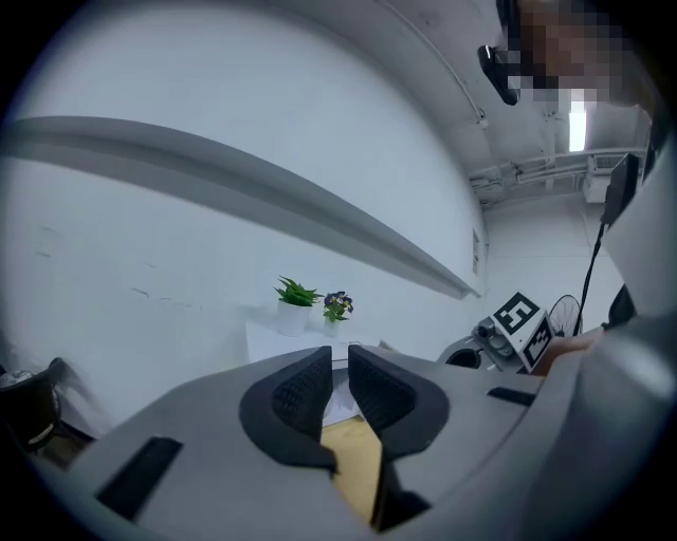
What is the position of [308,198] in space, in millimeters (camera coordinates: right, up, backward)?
(-124, 292, -599)

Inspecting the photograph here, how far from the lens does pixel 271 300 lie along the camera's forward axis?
1.900 ft

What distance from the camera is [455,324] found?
1734 mm

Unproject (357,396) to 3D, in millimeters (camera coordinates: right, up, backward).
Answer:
(12, -86, -92)

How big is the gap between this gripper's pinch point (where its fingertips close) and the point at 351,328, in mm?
729

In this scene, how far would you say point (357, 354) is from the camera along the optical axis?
0.095 metres

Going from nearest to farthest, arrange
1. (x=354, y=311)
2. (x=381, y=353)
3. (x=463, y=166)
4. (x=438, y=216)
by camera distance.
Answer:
(x=381, y=353) → (x=354, y=311) → (x=438, y=216) → (x=463, y=166)

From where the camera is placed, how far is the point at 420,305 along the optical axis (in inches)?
46.41

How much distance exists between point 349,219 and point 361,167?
0.780 feet

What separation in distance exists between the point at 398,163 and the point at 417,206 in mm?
280

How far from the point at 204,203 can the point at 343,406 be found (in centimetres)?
82.6

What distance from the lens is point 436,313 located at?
1.365 m

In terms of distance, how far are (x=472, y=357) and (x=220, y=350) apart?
708 mm

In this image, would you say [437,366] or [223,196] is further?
[223,196]

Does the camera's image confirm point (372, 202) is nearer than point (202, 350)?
No

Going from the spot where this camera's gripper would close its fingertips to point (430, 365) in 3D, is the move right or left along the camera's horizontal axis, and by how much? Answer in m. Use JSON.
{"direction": "right", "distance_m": 0.041}

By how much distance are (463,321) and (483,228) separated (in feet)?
5.736

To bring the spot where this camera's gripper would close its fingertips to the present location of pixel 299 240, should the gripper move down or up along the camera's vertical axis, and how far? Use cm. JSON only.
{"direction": "up", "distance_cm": 18.1}

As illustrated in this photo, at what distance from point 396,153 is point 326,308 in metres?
0.926

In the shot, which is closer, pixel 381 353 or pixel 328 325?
pixel 381 353

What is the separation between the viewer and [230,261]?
0.496 m

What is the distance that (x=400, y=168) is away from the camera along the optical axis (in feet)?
2.596

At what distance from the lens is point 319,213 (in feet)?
2.264

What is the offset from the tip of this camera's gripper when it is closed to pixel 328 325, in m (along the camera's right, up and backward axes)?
(-0.044, -0.129, -0.402)

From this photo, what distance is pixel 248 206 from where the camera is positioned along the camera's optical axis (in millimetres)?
523

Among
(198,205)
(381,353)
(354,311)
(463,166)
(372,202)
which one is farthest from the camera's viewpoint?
(463,166)

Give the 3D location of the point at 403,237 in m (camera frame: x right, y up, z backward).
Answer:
(0.332, 0.176, -0.785)
